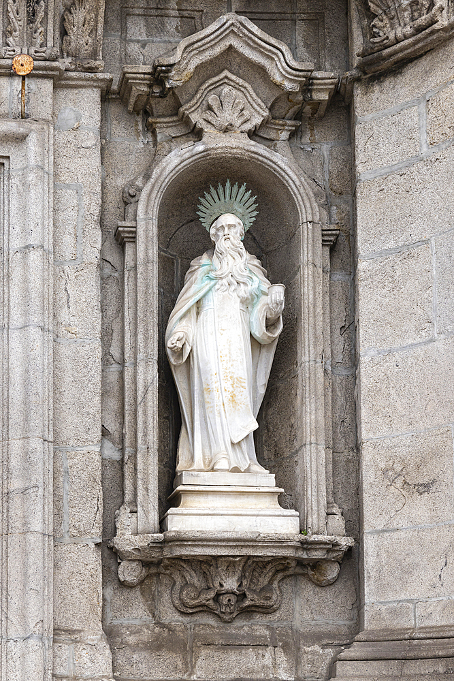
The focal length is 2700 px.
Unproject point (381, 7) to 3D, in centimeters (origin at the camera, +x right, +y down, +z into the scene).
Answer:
(87, -189, 1527)

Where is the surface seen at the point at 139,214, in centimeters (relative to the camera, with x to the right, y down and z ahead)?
(-49, -70, 1504)

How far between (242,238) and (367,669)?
288 cm

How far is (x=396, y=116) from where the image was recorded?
15102 mm

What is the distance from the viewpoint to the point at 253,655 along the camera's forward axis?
14.1 meters

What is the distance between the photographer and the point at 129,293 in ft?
48.7

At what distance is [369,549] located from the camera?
14078mm

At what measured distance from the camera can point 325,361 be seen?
49.1 feet

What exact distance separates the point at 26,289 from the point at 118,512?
1273 millimetres

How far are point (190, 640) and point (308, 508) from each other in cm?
96

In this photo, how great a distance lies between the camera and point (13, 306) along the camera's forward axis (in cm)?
1416

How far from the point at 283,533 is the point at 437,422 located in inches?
38.5

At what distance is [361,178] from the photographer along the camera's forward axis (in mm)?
15141

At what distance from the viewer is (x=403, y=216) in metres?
14.7

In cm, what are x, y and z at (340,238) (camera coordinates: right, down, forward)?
(65, -59, 1548)

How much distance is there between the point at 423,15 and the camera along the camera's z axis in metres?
14.9

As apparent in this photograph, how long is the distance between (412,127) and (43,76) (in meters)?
2.06

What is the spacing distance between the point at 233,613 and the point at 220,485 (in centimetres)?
68
